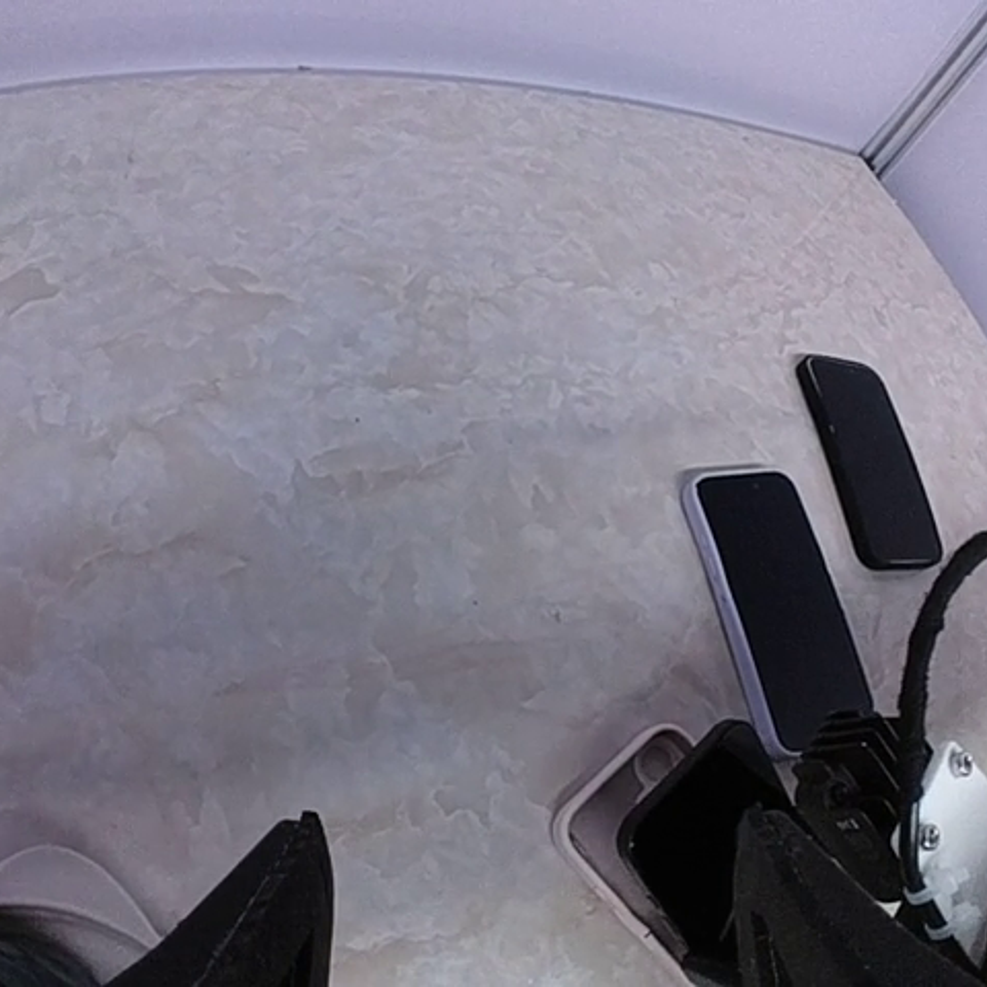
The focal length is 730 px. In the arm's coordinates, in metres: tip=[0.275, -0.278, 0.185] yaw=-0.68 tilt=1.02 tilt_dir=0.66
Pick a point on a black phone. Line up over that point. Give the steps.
Black phone: at (677, 837)
Where the gripper would land: (364, 862)
Offset right in the picture ≈ 0.097 m
Offset up in the picture ≈ 0.007 m
Picture right, in the arm's axes = (cos(yaw), sin(yaw)) = (cos(-0.68), sin(-0.68)) = (0.778, -0.629)
Picture up, in the arm's axes = (-sin(yaw), cos(yaw)) = (0.629, 0.778)
Move = offset right × picture right + offset up × picture up = 0.097 × (0.778, -0.629) + 0.007 × (0.629, 0.778) = (0.080, -0.056) m
New position = tip + move = (0.275, -0.278) + (0.080, -0.056) = (0.355, -0.334) m
Distance to move = √(0.080² + (-0.056)²) = 0.098 m
Lined up to begin with (within 0.02 m)? 0.098 ≥ 0.02, so no
